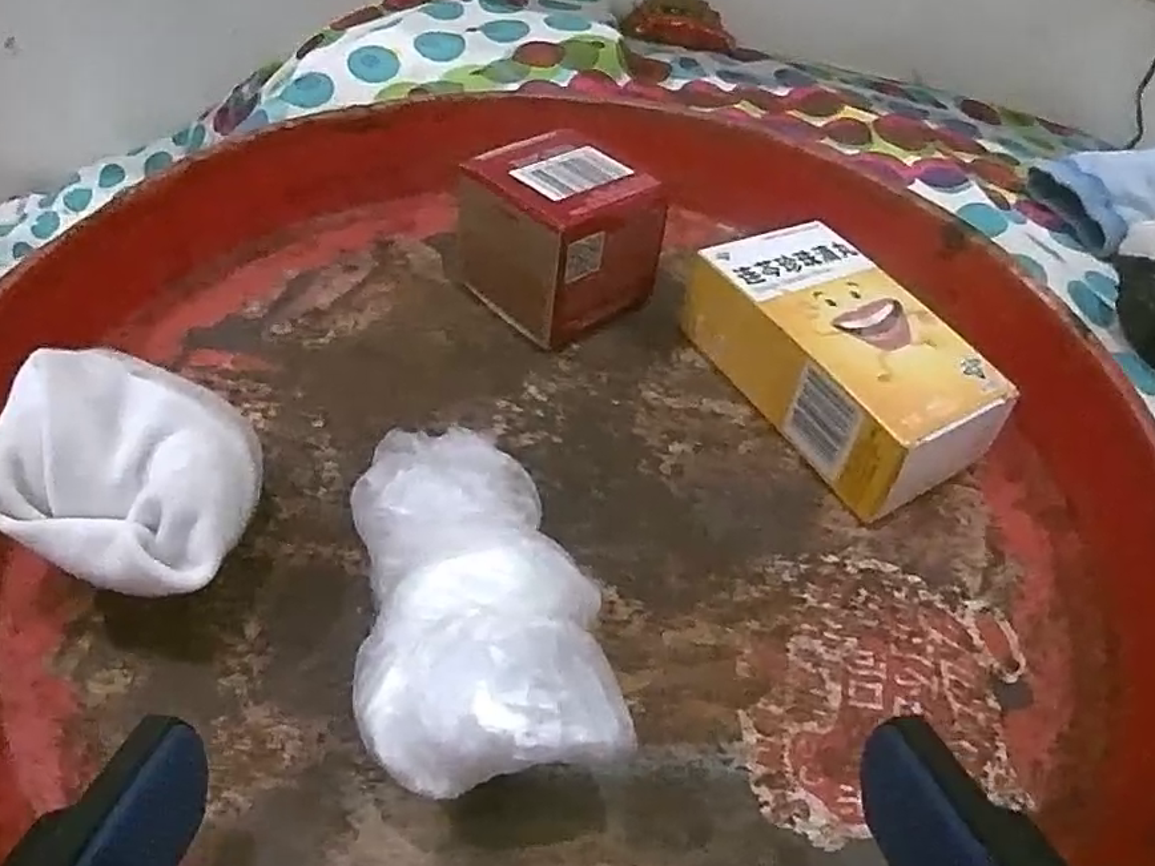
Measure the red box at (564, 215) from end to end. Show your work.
True size ≈ 5.9 cm
Opposite edges: (506, 321), (602, 149)
Apparent size = √((602 - 506)² + (321 - 149)²) = 197 px
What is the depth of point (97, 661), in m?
0.162
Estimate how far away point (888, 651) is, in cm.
17.5
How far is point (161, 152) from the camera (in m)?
0.536
